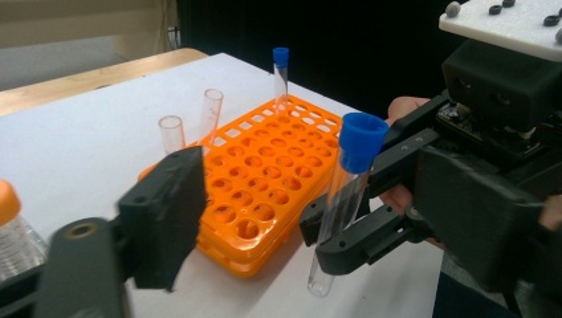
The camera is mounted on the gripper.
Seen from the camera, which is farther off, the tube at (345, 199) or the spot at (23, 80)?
the spot at (23, 80)

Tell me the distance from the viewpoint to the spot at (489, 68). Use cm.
11.7 cm

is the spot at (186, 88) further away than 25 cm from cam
yes

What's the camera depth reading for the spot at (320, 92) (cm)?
120.0 cm

